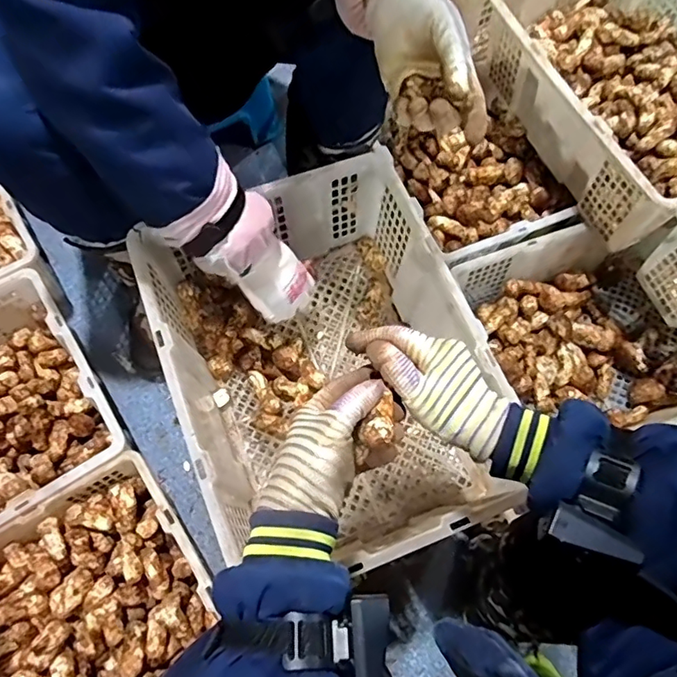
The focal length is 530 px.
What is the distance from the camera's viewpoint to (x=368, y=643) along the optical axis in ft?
1.18

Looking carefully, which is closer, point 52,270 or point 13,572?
point 13,572

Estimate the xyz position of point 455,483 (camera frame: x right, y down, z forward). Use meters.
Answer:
(0.159, 0.200, 0.705)

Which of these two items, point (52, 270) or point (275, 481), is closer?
point (275, 481)

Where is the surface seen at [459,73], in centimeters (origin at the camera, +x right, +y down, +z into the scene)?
(10.9, -23.6, 49.5)

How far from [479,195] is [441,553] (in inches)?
26.60

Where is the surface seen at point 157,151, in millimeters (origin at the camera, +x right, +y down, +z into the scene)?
(-166, -169, 498)

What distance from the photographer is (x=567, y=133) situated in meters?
0.86

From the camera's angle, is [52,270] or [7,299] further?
[52,270]

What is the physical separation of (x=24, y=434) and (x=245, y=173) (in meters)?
0.67

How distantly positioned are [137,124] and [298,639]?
0.44 metres

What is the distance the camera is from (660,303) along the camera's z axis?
0.83 meters

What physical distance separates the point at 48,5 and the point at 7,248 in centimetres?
65.9

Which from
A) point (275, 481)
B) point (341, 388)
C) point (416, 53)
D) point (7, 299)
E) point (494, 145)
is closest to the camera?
point (275, 481)

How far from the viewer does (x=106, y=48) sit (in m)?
0.45

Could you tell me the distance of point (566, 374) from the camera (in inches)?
36.66

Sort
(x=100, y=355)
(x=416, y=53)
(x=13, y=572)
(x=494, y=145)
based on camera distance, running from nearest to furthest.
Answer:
1. (x=416, y=53)
2. (x=13, y=572)
3. (x=100, y=355)
4. (x=494, y=145)

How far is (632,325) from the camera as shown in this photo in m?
1.04

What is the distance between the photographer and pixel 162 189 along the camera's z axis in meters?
0.52

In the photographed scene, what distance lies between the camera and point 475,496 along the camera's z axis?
69.8 centimetres

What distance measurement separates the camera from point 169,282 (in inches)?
29.61

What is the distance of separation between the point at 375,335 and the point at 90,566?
0.54 m
